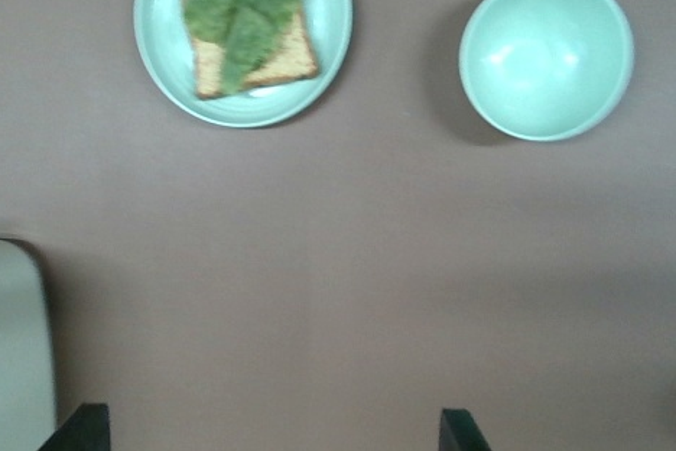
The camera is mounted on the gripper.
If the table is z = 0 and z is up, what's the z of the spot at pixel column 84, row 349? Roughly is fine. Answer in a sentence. Its height is 0 cm.
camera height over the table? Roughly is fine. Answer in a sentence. The camera is at 54 cm.
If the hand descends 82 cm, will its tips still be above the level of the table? No.
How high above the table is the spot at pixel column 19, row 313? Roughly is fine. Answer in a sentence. Its height is 6 cm.
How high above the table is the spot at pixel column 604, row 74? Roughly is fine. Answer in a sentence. It's 4 cm up.
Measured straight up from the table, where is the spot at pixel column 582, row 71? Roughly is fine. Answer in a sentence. Its height is 2 cm.
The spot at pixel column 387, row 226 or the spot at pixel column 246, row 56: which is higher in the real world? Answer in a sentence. It's the spot at pixel column 246, row 56.
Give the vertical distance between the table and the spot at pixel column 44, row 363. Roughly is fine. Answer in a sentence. Its height is 3 cm.
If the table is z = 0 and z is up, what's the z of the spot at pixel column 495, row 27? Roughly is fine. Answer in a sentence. It's 2 cm up.
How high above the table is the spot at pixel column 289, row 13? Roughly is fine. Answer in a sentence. It's 3 cm up.
